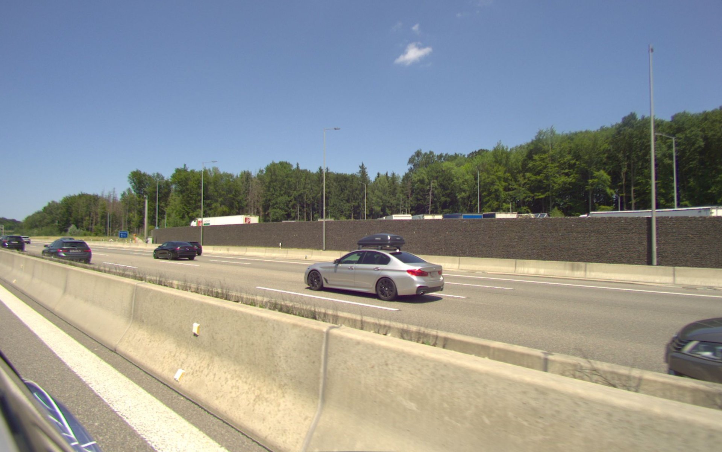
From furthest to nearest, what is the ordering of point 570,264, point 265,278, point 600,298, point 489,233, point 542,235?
point 489,233 > point 542,235 > point 570,264 > point 265,278 > point 600,298

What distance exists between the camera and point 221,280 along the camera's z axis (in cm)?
1568

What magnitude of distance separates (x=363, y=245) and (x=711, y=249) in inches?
909

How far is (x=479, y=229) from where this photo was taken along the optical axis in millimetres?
27102

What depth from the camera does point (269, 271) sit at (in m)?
21.0

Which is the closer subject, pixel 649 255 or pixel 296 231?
pixel 649 255

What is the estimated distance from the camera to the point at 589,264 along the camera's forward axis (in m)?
19.3

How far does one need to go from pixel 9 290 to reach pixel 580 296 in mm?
16891

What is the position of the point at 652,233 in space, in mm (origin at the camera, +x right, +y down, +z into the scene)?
(16307, 466, 20608)

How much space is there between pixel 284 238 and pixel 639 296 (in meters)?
34.1

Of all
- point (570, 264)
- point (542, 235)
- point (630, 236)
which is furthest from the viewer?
point (542, 235)

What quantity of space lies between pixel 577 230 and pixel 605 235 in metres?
1.53

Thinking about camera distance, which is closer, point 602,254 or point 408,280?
point 408,280

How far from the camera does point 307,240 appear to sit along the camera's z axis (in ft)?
129

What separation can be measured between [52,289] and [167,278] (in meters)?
8.71

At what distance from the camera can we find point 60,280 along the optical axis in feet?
24.1

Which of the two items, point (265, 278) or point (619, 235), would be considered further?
point (619, 235)

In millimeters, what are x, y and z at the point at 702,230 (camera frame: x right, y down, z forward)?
(17829, 306, 19277)

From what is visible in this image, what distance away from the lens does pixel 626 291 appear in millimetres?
14595

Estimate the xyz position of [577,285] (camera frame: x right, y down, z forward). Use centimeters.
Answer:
(973, 259, 1649)

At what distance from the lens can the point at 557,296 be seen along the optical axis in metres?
12.6

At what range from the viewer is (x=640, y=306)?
10.7m

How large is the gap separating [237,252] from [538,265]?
3084 cm
